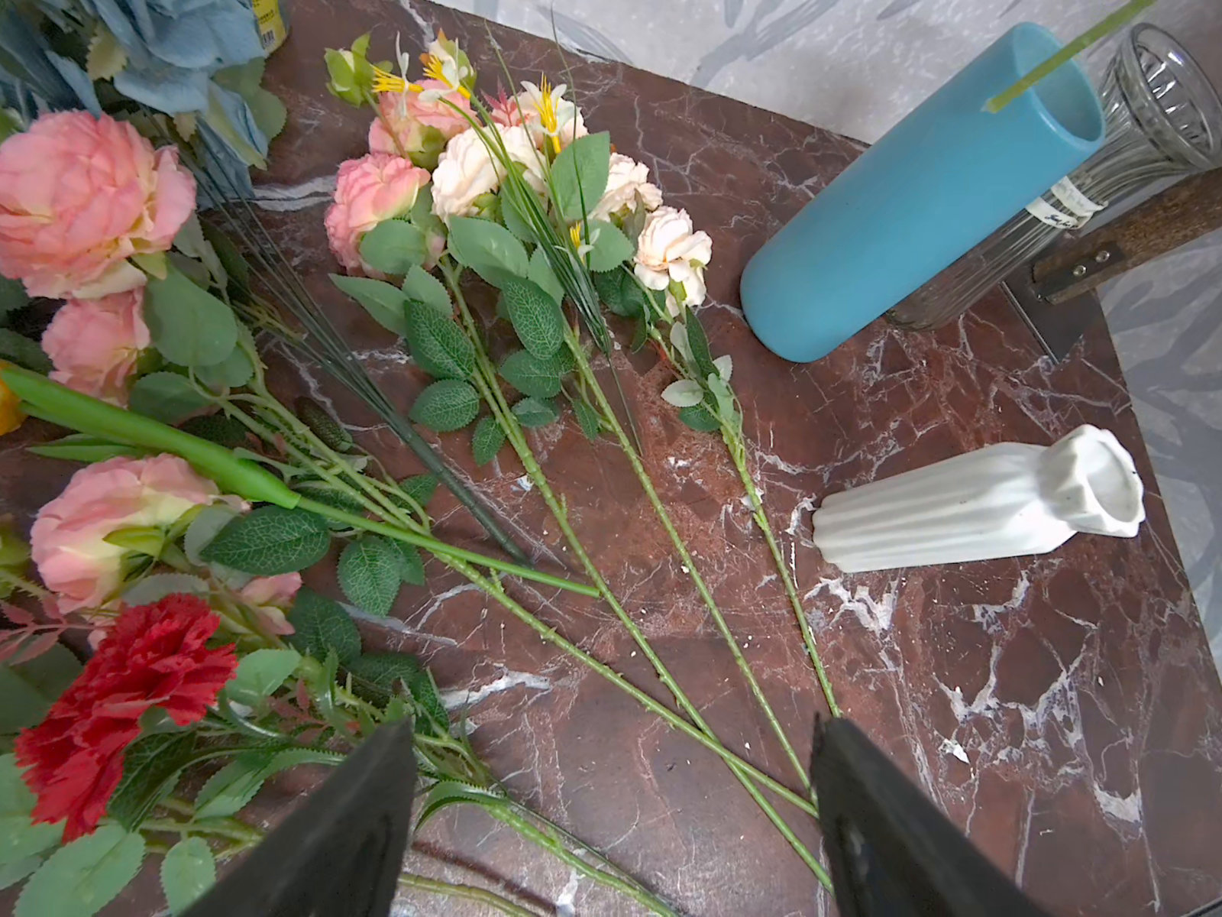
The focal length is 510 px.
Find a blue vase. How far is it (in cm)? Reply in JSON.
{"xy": [955, 170], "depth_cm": 27.4}
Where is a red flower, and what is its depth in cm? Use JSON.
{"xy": [151, 666], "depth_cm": 17.3}
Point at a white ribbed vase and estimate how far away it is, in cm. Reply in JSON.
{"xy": [1001, 501], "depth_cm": 27.4}
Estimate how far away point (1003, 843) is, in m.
0.39
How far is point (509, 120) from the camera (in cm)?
31.2
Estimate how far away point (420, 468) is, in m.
0.31
